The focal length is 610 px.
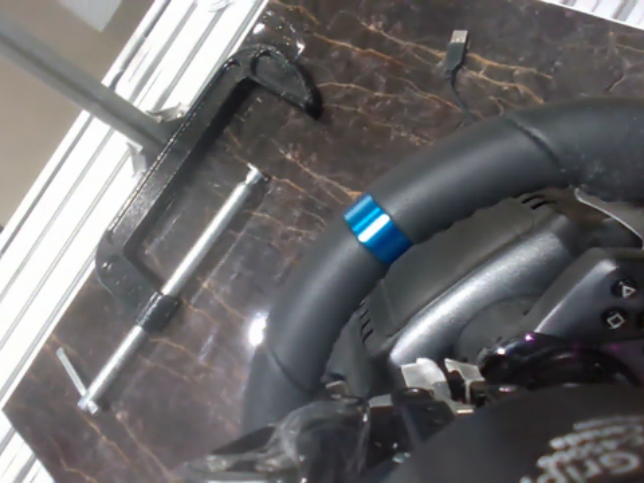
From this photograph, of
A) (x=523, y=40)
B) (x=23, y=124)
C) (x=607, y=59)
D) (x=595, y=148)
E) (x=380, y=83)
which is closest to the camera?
(x=595, y=148)

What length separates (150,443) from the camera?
0.552m

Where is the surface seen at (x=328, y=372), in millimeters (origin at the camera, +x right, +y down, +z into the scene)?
(4, 81, 374)

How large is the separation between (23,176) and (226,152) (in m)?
1.505

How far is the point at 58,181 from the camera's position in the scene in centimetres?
72.3

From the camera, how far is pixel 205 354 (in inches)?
21.87

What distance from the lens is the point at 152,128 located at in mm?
632

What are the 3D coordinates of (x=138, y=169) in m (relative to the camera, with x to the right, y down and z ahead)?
(-0.197, -0.077, 0.660)

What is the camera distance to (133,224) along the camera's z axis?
62.5cm

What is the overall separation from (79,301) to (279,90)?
0.999ft

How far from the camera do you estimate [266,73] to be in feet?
1.998

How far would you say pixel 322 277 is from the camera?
217 mm

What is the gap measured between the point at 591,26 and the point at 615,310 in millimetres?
329

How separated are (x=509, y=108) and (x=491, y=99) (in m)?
0.017

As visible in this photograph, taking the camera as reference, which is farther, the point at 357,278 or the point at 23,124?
the point at 23,124

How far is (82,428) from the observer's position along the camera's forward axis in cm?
59.2

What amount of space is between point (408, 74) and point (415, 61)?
0.014 m

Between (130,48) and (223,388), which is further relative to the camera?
(130,48)

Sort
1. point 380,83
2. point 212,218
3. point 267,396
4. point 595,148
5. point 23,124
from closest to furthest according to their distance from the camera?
point 595,148
point 267,396
point 380,83
point 212,218
point 23,124

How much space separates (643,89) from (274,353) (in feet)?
1.238

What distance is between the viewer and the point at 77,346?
628mm

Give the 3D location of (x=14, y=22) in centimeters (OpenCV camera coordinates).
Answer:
(-25.2, -17.9, 50.5)

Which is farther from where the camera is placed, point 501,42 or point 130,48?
point 130,48
